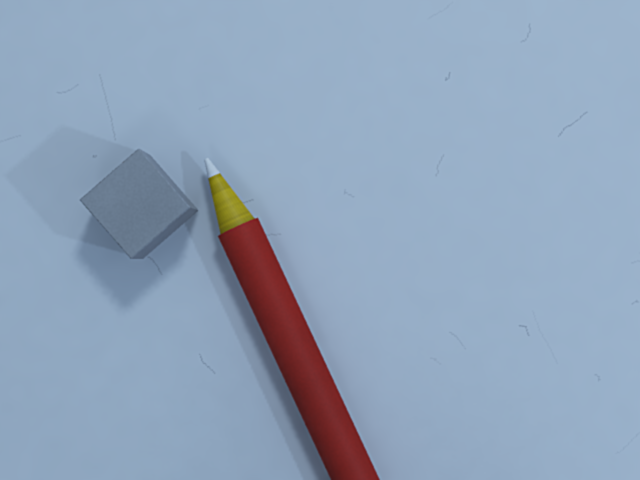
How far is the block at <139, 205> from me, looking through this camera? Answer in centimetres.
32.5 centimeters

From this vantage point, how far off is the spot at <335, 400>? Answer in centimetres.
33.6 centimeters

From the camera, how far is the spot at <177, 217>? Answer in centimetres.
32.5 centimeters

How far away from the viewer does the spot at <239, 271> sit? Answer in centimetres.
33.7 centimeters

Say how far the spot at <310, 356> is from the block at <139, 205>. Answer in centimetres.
6.9 centimeters

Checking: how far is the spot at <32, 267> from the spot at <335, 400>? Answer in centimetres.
10.5 centimeters

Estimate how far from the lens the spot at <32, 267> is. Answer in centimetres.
34.8 centimeters

